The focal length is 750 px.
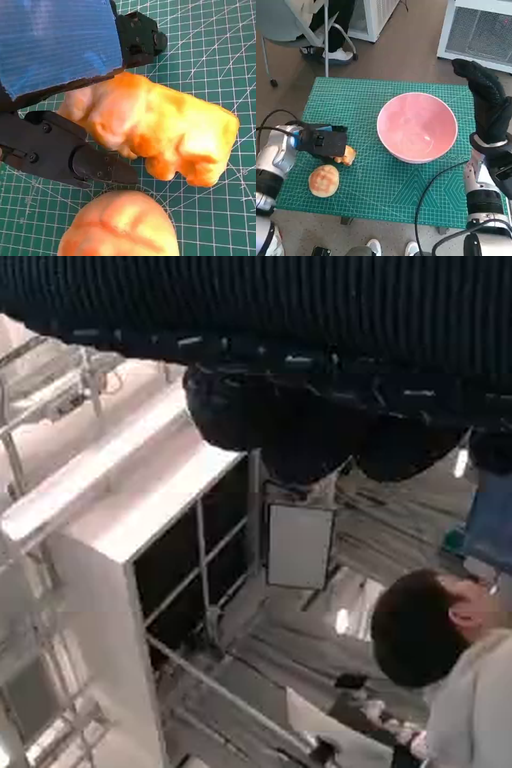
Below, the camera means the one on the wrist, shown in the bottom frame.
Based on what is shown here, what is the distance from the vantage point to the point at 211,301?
0.254 feet

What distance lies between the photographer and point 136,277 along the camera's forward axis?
80mm

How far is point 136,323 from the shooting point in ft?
0.275

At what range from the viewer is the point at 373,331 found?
0.070 metres

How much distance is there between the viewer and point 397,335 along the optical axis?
0.069 m

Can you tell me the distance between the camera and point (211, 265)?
0.076 meters

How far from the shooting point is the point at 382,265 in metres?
0.067

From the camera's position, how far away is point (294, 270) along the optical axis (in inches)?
2.81
